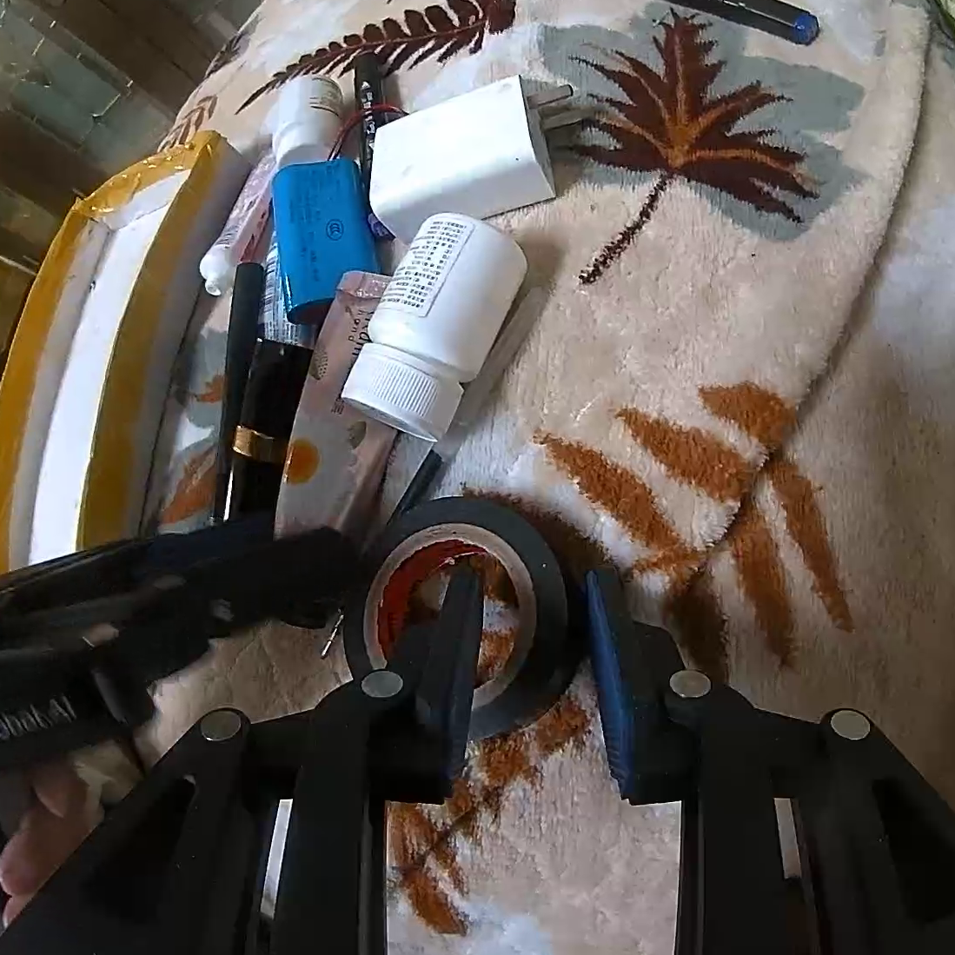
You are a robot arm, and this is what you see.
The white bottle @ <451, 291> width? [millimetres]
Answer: Approx. 31 millimetres
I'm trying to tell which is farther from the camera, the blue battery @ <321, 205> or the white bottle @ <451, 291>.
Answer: The blue battery
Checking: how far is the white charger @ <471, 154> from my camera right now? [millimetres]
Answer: Approx. 143 millimetres
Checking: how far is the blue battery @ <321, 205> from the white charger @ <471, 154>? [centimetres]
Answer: Approx. 6.3 centimetres
